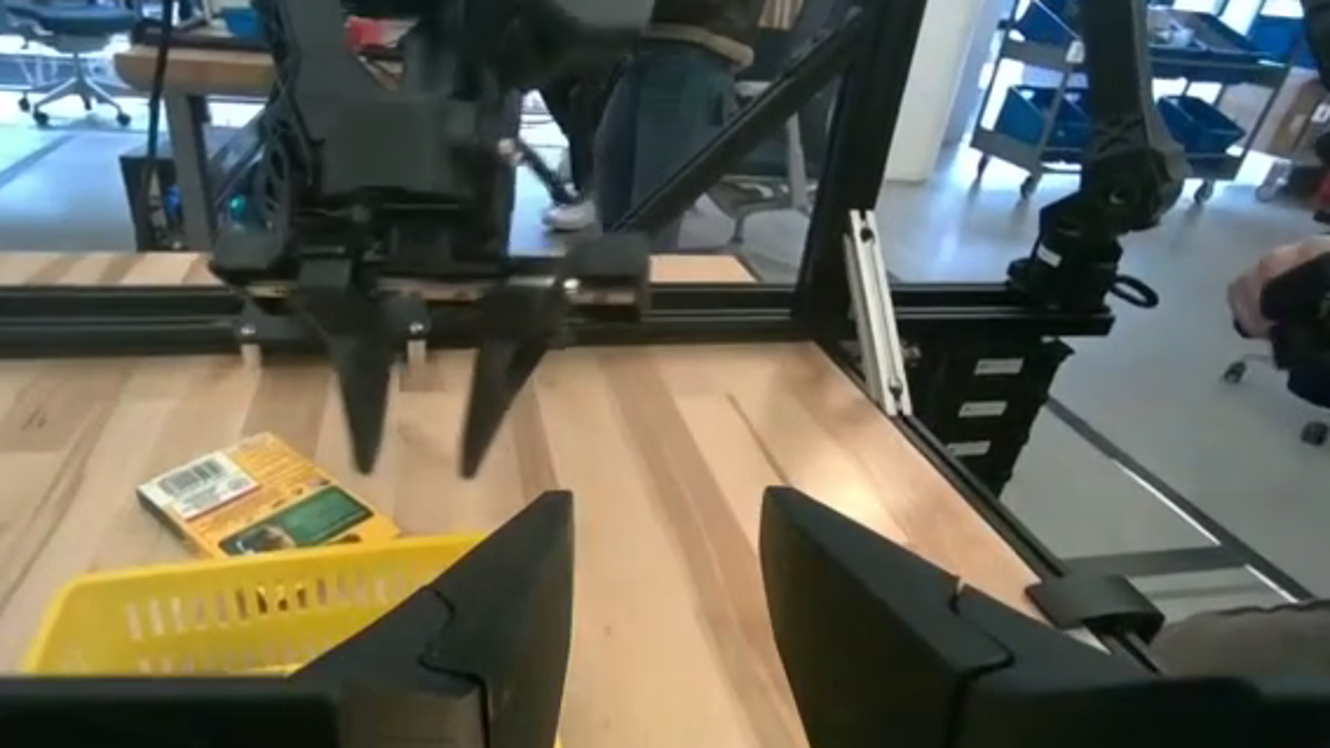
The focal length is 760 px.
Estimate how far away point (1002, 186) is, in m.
4.360
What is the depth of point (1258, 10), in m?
4.432
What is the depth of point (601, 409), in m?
0.493
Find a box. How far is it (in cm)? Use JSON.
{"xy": [245, 500], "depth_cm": 37.2}
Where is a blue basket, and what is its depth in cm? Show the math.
Pixel: (1028, 99)
Edges: (1042, 87), (1042, 160)
Apparent size = 160 - 87 = 73 px
True size ≈ 37.4 cm
Distance from the camera = focal length × true size / apparent size = 760 × 37.4 / 73 = 389.4 cm
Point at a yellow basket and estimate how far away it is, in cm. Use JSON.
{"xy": [240, 615], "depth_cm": 27.6}
